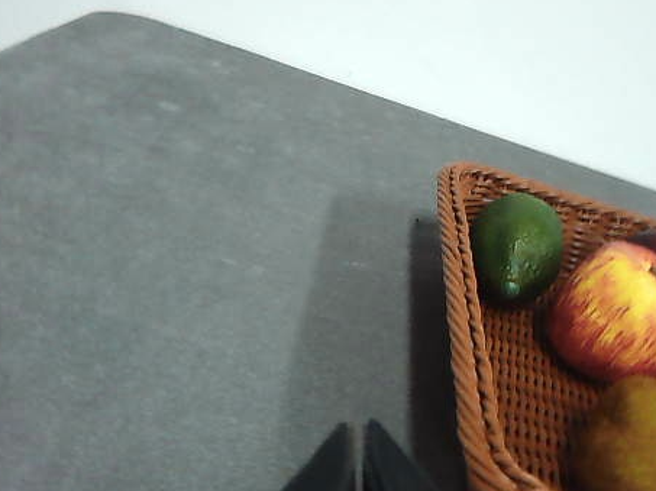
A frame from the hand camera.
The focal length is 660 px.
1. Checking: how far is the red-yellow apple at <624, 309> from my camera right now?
12.5 in.
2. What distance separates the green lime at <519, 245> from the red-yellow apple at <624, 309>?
2.7 in.
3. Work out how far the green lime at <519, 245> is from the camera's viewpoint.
14.4 in.
